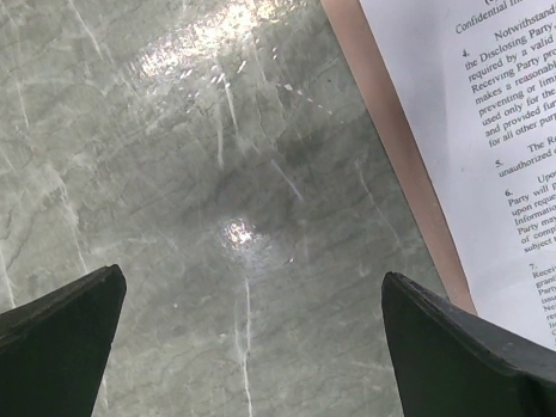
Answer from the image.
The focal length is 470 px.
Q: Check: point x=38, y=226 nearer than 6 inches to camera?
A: No
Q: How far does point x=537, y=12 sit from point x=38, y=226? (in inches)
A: 8.0 inches
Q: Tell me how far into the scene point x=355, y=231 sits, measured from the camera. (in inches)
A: 7.4 inches
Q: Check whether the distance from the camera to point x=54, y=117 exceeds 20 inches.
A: No
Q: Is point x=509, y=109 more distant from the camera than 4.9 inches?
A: Yes
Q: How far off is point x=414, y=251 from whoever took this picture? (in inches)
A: 7.5 inches
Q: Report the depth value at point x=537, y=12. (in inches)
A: 6.3 inches
